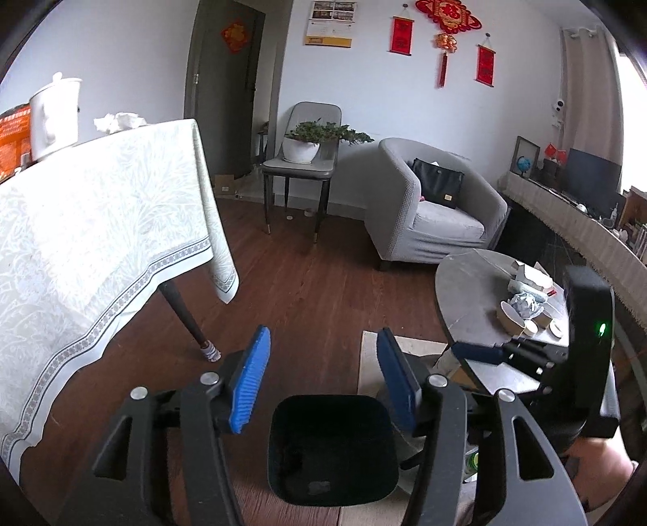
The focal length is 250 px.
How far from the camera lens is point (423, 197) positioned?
1.28m

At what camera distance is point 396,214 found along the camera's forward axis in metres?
1.05

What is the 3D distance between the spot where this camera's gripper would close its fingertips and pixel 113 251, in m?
0.33

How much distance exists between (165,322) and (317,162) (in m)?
1.20

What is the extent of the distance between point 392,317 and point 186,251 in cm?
85.3

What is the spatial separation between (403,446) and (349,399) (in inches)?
8.94

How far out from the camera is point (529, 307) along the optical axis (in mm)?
274

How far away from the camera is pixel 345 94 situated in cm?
134.9

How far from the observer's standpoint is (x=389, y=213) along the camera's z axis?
3.671ft

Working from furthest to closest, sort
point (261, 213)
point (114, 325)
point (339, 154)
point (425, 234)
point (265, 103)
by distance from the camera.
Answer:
point (265, 103) → point (261, 213) → point (339, 154) → point (425, 234) → point (114, 325)

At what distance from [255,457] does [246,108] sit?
2772mm

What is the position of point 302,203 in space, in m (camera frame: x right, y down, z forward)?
(-0.142, -0.491, 1.838)

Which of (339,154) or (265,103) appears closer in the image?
(339,154)

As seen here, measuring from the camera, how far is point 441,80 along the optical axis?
3.741ft

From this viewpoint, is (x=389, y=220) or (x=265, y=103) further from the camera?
(x=265, y=103)

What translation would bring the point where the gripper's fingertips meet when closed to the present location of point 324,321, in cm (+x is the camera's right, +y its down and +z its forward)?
(1.2, 17.4, 83.3)

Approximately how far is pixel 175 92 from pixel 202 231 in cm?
186.8

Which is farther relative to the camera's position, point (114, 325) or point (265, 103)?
point (265, 103)

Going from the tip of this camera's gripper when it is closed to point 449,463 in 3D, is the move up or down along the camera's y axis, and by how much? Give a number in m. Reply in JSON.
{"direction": "down", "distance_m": 0.019}

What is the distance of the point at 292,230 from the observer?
157.0cm

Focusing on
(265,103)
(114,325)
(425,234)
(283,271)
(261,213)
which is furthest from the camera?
(265,103)

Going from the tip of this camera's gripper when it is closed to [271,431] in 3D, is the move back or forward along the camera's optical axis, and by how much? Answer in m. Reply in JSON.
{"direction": "forward", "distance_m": 0.221}

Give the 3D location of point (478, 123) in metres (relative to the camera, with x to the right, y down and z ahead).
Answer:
(1.086, -0.999, 1.241)

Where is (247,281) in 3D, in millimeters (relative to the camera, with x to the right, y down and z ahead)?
(-341, 59, 1109)

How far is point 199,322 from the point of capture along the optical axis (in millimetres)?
865

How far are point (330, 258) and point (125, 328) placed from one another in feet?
3.49

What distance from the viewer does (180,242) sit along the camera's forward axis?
0.40 metres
